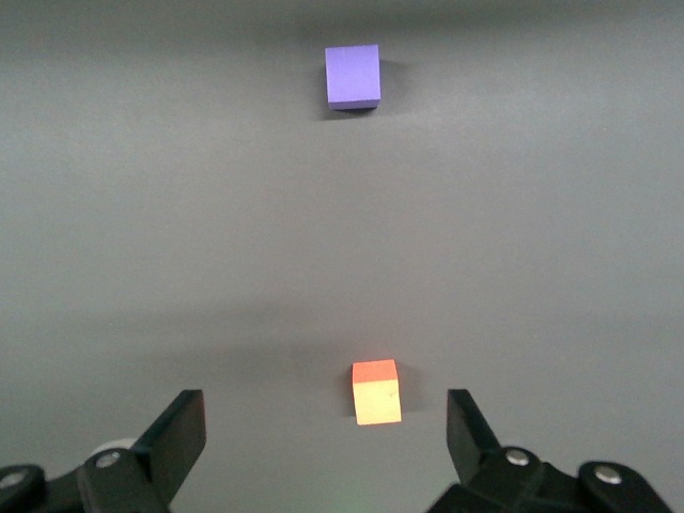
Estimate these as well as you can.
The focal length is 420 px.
Between the purple block at (353, 66) and the orange block at (374, 378), the distance is 39.3 cm.
To fit around the orange block at (374, 378), the fingers should spread 5.9 cm.
Between the purple block at (353, 66) and the orange block at (374, 378), the object deeper in the scene is the orange block.
The estimate for the length of the orange block at (374, 378) is 8.3 cm.
